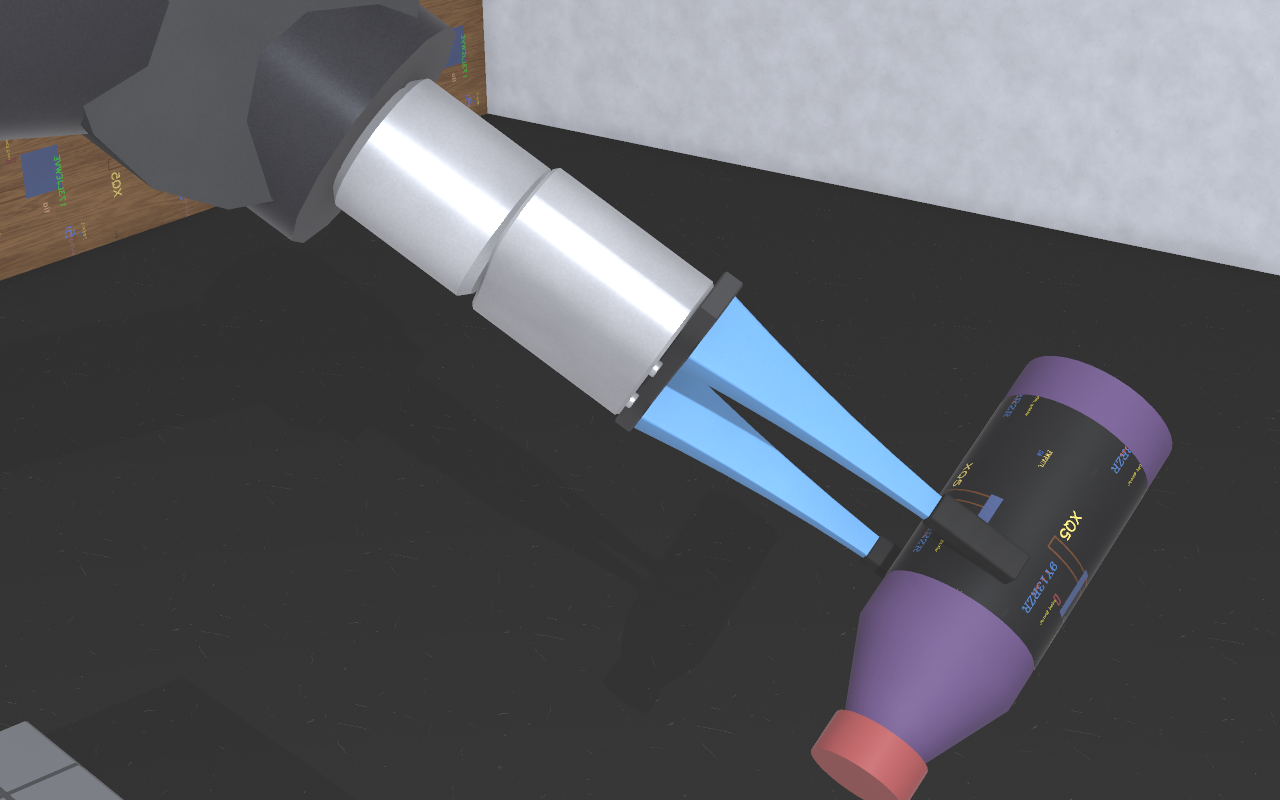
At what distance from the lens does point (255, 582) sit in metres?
2.432

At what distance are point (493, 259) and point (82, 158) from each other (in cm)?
305.1

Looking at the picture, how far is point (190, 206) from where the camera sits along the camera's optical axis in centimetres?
368.1

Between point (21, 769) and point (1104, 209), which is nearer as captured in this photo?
point (21, 769)

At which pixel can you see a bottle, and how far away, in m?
(959, 615), 0.567 m

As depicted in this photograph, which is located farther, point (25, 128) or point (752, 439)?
point (752, 439)

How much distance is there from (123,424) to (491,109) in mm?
1592

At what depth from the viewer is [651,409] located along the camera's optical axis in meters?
0.618

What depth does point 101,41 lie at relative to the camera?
1.720 feet

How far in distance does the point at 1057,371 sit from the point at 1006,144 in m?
3.024

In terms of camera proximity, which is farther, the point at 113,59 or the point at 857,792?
the point at 857,792

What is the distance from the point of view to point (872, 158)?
12.231 ft

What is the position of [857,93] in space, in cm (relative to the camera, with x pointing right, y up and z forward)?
(38.8, 54.7, 370.2)

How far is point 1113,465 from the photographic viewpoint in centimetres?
58.8

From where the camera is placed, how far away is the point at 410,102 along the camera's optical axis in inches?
22.71

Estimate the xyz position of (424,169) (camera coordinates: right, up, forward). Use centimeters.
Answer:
(-6.0, 6.4, 57.3)

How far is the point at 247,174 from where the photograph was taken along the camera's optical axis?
56.7 centimetres

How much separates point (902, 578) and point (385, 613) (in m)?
1.826
